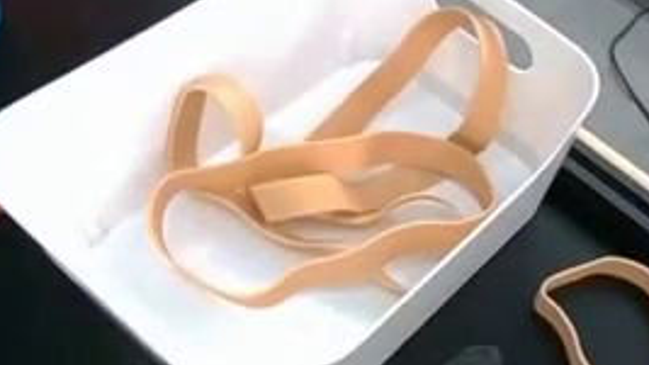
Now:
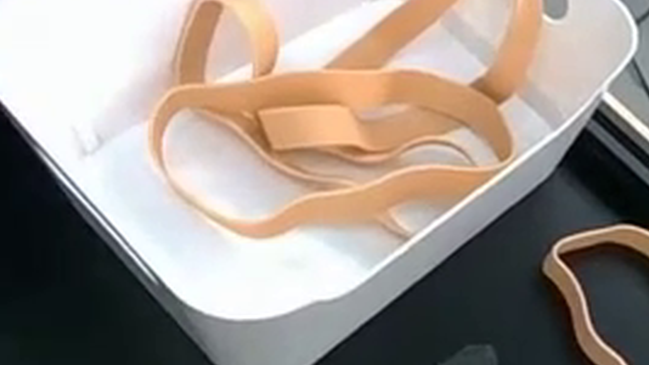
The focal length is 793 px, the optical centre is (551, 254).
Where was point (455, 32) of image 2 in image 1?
[431, 88]
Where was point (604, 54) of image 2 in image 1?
[571, 96]
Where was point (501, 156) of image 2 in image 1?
[484, 205]
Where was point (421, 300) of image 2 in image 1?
[421, 349]
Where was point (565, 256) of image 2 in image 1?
[553, 293]
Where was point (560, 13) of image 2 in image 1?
[525, 63]
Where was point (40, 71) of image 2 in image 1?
[43, 177]
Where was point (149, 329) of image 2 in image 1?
out of view
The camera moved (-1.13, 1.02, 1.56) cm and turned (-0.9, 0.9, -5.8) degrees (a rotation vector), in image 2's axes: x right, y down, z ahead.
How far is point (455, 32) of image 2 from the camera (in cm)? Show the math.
Same point in image 1: (431, 88)
Lens distortion: small
With the camera's turn undone = (431, 88) rotated by (0.9, -0.9, 5.8) degrees = (436, 63)
Parallax in y = 63 - 32 = 31 px
Pixels from centre = 63 - 254 = -191 px
Depth = (focal length × move down - pixels from centre × move ahead) / parallax = (793 × 1.02 - (-191) × 1.56) / 31 = (808.86 - (-297.96)) / 31 = 1106.82 / 31 = 35.7 cm
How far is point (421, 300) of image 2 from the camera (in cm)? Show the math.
Same point in image 1: (421, 349)
Lens distortion: small
With the camera's turn undone = (421, 349) rotated by (0.9, -0.9, 5.8) degrees = (400, 322)
Parallax in y = 322 - 300 = 22 px
Pixels from centre = 322 - 254 = 68 px
Depth = (focal length × move down - pixels from centre × move ahead) / parallax = (793 × 1.02 - 68 × 1.56) / 22 = (808.86 - 106.08) / 22 = 702.78 / 22 = 31.9 cm
